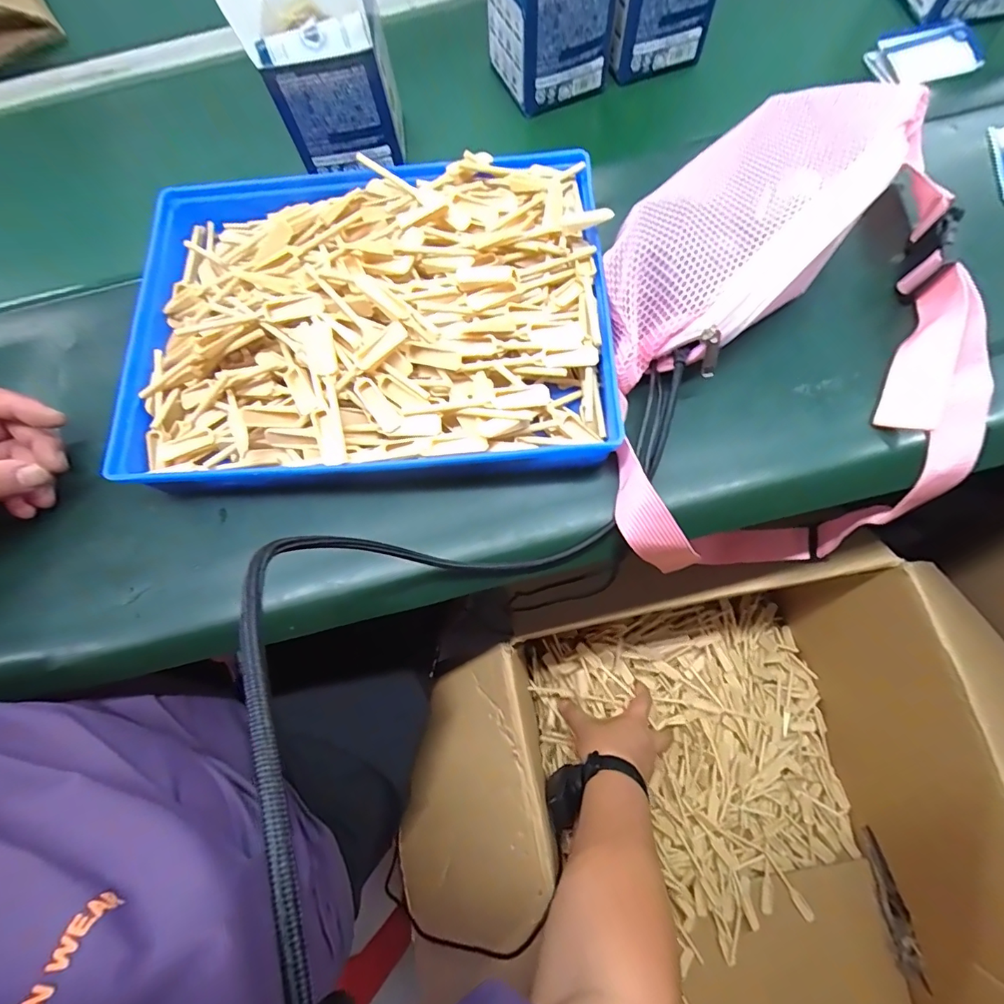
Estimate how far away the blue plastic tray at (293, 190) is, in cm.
32.0
